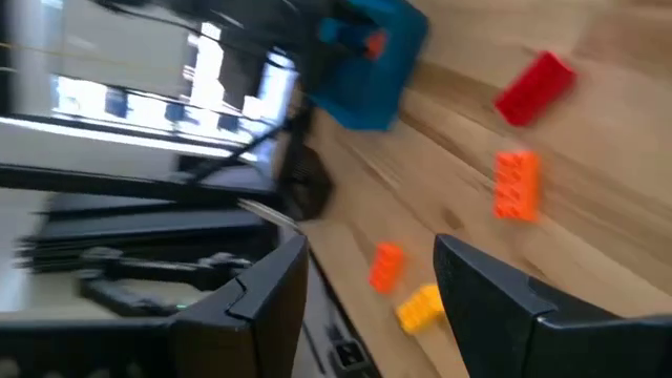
Query: distance left right from fingers to the orange block @ (517, 171)? No need to be exact.
Result: right by 149 millimeters
Query: Is the orange block @ (517, 171) beyond where the jaws end up after a 400 millimeters advance along their pointing direction?
Result: no
